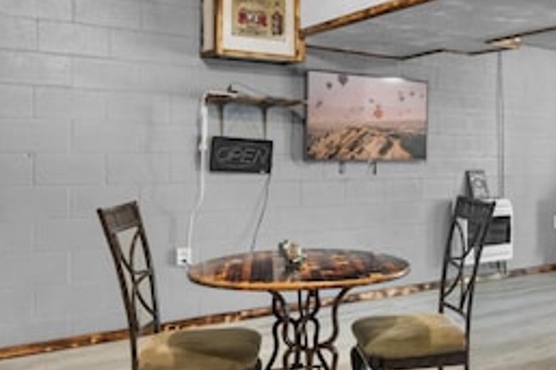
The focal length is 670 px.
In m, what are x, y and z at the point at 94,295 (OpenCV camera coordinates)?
(-1.16, 0.72, 4.68)

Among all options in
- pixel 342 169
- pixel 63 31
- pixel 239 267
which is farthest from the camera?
pixel 342 169

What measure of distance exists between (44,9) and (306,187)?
220 centimetres

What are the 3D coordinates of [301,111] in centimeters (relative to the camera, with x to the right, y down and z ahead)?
(21, -58, 538)

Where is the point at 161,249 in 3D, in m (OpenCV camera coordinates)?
(-0.77, 0.45, 4.87)

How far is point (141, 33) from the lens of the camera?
15.8ft

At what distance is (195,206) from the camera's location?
499 cm

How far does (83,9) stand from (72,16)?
8cm

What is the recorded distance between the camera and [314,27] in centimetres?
484

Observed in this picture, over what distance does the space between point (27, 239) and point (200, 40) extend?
1754 millimetres

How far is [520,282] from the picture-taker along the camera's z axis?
246 inches

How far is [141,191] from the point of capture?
15.8 ft

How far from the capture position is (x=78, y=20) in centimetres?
462

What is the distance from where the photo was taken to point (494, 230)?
249 inches

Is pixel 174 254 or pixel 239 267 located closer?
pixel 239 267

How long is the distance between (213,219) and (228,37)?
4.28 ft

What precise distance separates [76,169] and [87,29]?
36.0 inches

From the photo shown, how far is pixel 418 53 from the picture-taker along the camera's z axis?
18.5 feet

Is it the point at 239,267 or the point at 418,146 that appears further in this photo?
the point at 418,146

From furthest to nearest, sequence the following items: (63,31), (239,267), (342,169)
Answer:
(342,169) > (63,31) > (239,267)

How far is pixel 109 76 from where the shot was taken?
471 cm

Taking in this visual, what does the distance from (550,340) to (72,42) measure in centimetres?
366

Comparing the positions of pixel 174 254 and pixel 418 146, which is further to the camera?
pixel 418 146
